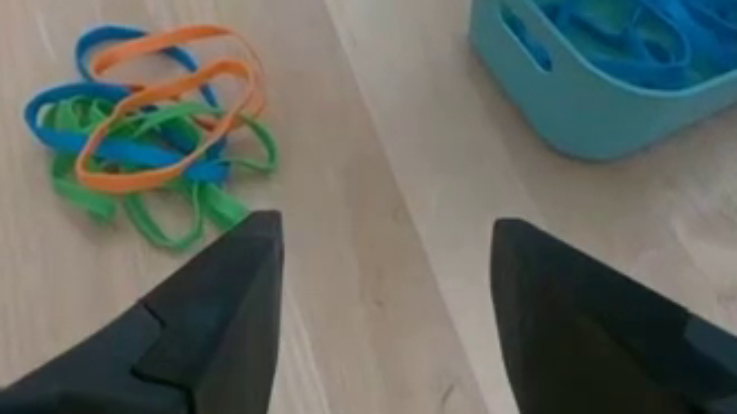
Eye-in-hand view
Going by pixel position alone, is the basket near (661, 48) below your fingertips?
no

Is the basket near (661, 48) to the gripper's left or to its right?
right

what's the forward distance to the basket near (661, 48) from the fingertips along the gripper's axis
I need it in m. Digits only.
0.198

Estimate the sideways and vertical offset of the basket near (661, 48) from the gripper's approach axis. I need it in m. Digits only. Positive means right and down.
(0.129, 0.023)

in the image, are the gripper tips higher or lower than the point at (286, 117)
lower

